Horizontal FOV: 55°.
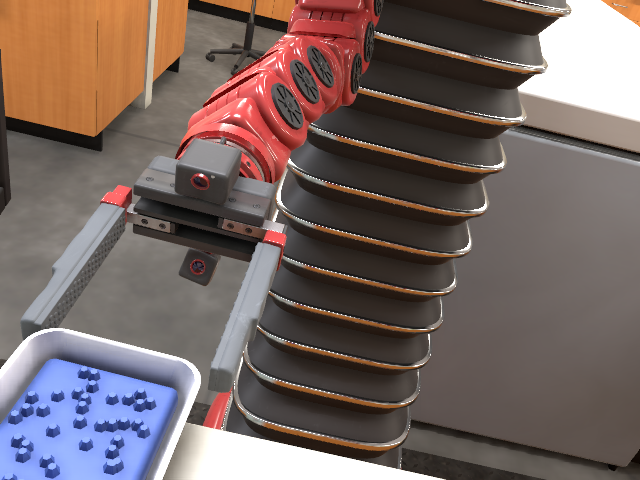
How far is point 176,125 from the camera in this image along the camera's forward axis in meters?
2.999

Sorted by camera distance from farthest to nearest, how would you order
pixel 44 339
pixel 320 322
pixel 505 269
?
pixel 505 269 > pixel 320 322 > pixel 44 339

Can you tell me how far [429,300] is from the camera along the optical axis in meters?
1.038

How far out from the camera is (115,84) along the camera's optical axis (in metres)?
2.608

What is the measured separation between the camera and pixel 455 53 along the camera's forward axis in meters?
0.788

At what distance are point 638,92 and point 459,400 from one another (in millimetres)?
875

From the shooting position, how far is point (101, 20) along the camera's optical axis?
2.304 meters

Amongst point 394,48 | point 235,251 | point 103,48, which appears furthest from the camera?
point 103,48

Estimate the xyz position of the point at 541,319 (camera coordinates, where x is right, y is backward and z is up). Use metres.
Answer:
(0.532, -1.469, -0.191)

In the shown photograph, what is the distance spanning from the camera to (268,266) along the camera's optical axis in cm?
34.8

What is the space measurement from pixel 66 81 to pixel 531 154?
1.878m

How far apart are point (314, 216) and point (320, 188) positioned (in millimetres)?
48

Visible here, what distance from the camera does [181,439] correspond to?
272 millimetres

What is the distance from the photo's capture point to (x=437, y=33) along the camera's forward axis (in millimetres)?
790

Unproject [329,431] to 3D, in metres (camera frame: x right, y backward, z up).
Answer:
(0.017, -1.091, -0.341)

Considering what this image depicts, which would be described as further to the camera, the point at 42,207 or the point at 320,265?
the point at 42,207

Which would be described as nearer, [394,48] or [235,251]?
[235,251]

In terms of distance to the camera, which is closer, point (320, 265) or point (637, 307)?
point (320, 265)

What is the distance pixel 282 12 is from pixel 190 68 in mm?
1261

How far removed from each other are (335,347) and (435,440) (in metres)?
0.801

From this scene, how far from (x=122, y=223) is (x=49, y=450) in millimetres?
157

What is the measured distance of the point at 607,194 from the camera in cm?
128.2

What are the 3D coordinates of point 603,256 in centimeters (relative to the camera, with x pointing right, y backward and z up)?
(63.1, -136.2, -3.7)
